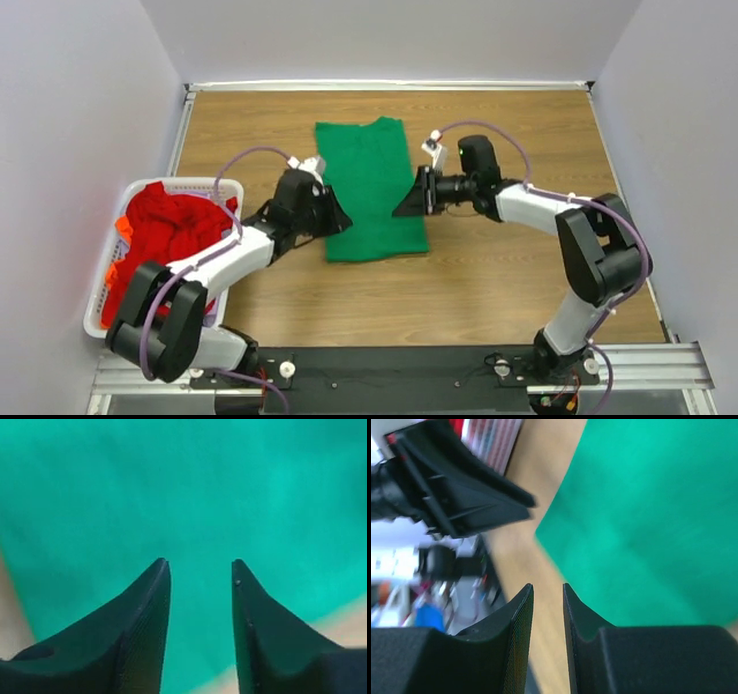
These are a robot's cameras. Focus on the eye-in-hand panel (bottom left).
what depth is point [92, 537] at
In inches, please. 8.0in
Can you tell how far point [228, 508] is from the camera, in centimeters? 23.8cm
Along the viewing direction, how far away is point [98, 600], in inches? 8.3in
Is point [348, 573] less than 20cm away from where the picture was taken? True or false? False
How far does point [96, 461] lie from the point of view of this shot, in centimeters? 19.9cm
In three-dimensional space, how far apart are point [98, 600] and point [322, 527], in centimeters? 14.5cm
